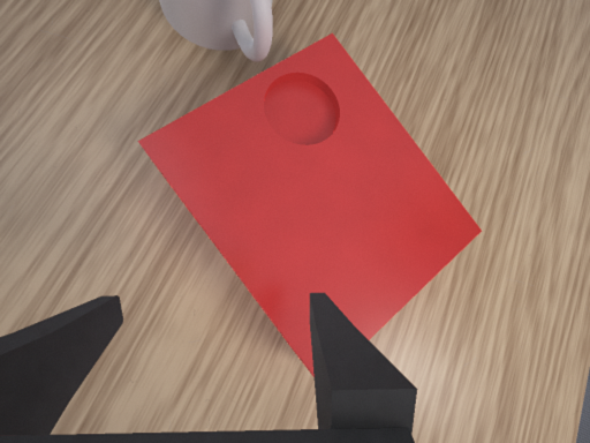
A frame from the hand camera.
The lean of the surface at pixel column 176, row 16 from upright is 1°.
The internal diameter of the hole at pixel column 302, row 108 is 1.7 inches.
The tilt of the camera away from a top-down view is 15°.
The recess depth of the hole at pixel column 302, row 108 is 0.3 inches.
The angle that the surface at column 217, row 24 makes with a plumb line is 0°.
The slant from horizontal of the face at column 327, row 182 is 0°.
